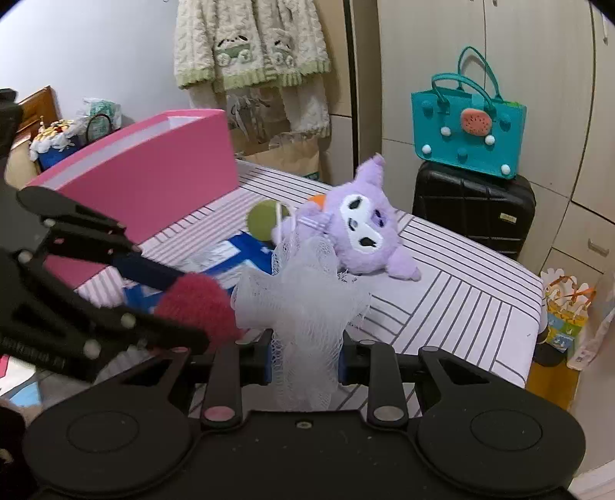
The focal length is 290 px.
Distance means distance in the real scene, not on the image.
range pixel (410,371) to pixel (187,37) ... 981 millimetres
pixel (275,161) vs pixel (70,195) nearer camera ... Pixel (70,195)
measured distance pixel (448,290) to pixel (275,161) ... 952 millimetres
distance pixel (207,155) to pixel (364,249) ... 220 millimetres
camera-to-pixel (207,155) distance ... 307 millimetres
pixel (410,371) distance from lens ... 93 millimetres
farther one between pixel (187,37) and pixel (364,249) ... Pixel (187,37)
